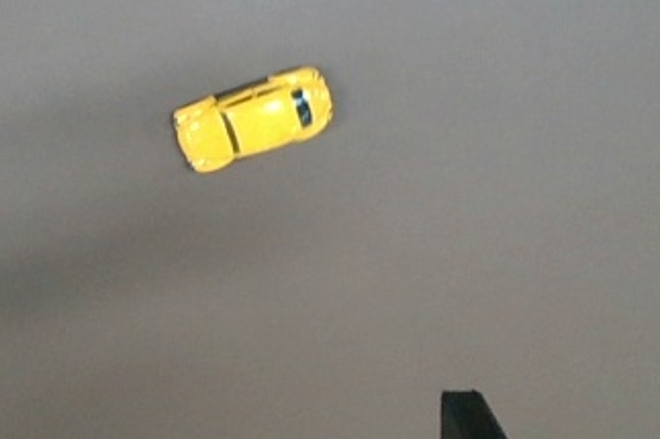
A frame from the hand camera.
1. The tiny orange-yellow beetle-shaped toy car seen at (252,121) less wide than 10cm? Return a boolean.
true
2. What's the biggest dimension of the tiny orange-yellow beetle-shaped toy car seen at (252,121) (centimetres)?
approximately 11.0cm
3. I'd like the distance from the camera to the tiny orange-yellow beetle-shaped toy car seen at (252,121). In centimetres, please.
approximately 52.7cm
